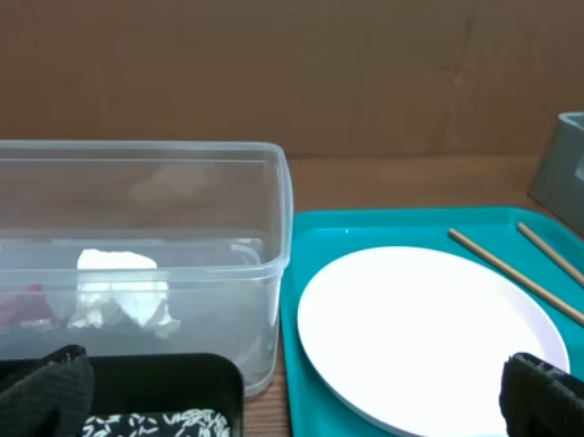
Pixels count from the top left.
* **depth at the spot at pixel (264, 125):** 59 centimeters
* **closer: the spot at pixel (237, 173) or the spot at pixel (243, 91):** the spot at pixel (237, 173)
* **distance from camera to the spot at pixel (233, 58):** 54 centimeters
* **the spot at pixel (135, 231) vs the spot at pixel (88, 383) depth delta:** 31 centimeters
